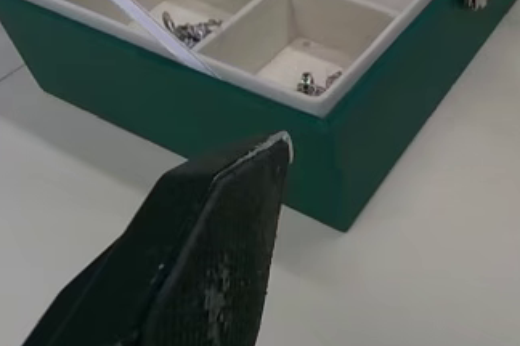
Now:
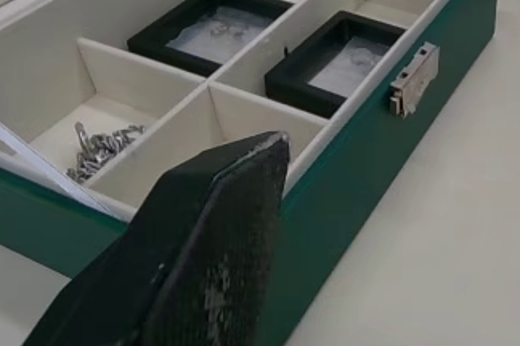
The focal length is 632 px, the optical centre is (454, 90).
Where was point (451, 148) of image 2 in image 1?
[511, 55]
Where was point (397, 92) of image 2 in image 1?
out of view
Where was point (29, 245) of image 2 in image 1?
[128, 113]
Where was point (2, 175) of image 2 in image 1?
[112, 40]
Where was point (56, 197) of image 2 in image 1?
[161, 60]
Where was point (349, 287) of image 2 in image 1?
[414, 169]
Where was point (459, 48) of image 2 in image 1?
out of view
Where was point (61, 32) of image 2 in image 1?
out of view
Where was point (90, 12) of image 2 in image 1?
out of view
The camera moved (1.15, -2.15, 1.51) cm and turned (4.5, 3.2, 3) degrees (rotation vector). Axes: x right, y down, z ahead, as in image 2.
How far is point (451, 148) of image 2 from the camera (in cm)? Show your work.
In image 1: (511, 55)
Lens distortion: small
With the camera's turn undone = (511, 55) rotated by (-4.5, -3.2, -3) degrees = (475, 103)
Disparity in y = 103 - 148 = -45 px
Pixels from centre = 103 - 90 = 13 px
Depth = (focal length · move down - pixels from centre · move ahead) / disparity = (632 · (-2.15) - 13 · 1.51) / (-45) = (-1358.8 - 19.63) / (-45) = -1378.43 / (-45) = 30.6 cm
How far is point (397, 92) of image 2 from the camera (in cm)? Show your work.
In image 1: out of view, so can't triangulate
Depth by eye ≈ 24.4 cm
